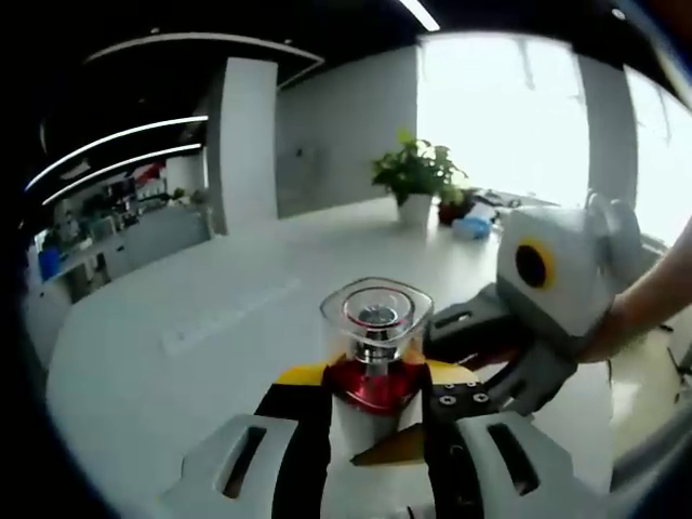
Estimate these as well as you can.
Prompt: Quick check: how far is pixel 482,300 from pixel 387,427?
1: 49.3 centimeters
2: 4.7 centimeters
3: 10.3 centimeters
4: 22.5 centimeters
Response: 3

Prompt: Which of pixel 387,427 and pixel 278,190 is at the greater distance from the camera?
1: pixel 387,427
2: pixel 278,190
Response: 2

Prompt: Out of pixel 233,217 and pixel 482,300, which is closer in?
1: pixel 233,217
2: pixel 482,300
Response: 2

Prompt: Give me the range from the camera to pixel 426,308.
1: 8.9 centimeters
2: 17.9 centimeters
Response: 1

Prompt: Check whether the distance from the camera to pixel 348,115 exceeds 500 centimeters.
1: No
2: Yes
Response: 1

